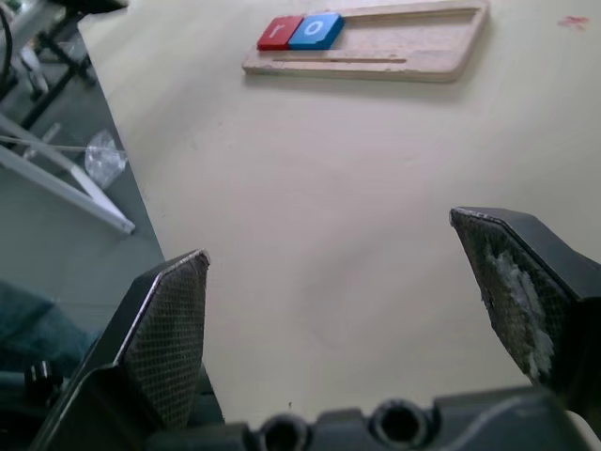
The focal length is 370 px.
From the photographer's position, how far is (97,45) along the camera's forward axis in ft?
1.52

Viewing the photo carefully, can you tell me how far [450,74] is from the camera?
0.21 meters

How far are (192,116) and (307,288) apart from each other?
0.19 metres

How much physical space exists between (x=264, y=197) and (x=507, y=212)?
5.88 inches

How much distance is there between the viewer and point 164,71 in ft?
1.16

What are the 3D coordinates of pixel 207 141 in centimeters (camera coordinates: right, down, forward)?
(-6.4, -6.1, 26.6)

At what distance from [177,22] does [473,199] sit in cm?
39.2

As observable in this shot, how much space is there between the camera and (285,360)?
0.531 ft

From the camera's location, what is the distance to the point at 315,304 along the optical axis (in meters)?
0.17

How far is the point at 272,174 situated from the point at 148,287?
6.14 inches

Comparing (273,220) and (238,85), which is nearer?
(273,220)

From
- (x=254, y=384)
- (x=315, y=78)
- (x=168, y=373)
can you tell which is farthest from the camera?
(x=315, y=78)

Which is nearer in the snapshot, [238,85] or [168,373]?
[168,373]

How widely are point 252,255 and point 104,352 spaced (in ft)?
0.45

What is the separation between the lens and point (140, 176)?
27.4 cm

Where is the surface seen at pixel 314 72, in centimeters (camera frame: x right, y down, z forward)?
(1.3, -10.6, 25.7)

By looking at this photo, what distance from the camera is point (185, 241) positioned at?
8.69 inches

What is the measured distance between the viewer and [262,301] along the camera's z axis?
0.592 feet

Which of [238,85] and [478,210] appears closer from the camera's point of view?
[478,210]

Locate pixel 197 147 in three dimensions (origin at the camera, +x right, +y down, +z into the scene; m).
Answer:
(-0.071, -0.057, 0.267)

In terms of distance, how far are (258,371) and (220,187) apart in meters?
0.12

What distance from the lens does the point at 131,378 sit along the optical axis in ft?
0.20

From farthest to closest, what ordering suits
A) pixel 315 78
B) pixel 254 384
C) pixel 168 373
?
pixel 315 78 > pixel 254 384 > pixel 168 373
